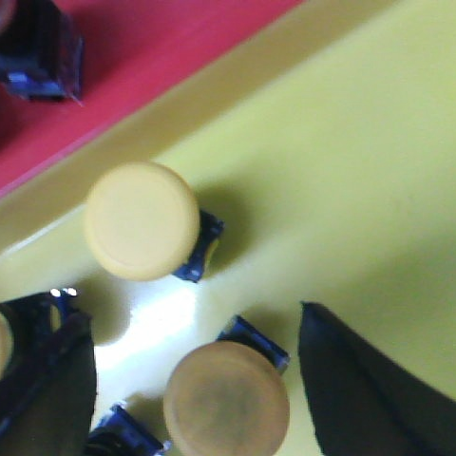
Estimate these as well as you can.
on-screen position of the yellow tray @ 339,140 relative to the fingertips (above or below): above
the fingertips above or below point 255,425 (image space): above
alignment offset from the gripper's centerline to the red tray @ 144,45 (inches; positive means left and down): 1, -3
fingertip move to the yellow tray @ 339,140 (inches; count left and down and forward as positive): -3, -1, 5
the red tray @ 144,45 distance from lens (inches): 9
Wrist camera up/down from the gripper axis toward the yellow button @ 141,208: up
